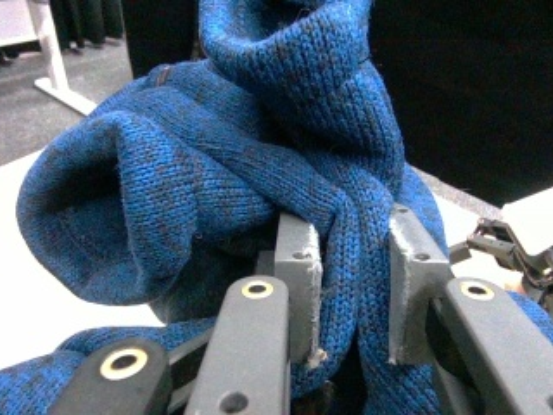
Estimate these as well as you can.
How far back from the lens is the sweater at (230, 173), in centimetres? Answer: about 9.5 cm
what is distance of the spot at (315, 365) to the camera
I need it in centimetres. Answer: about 8.1 cm
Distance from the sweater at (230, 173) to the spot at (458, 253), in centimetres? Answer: about 35.6 cm
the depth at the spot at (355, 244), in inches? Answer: about 3.5 in
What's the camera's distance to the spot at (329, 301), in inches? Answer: about 3.3 in
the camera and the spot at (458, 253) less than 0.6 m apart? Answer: yes
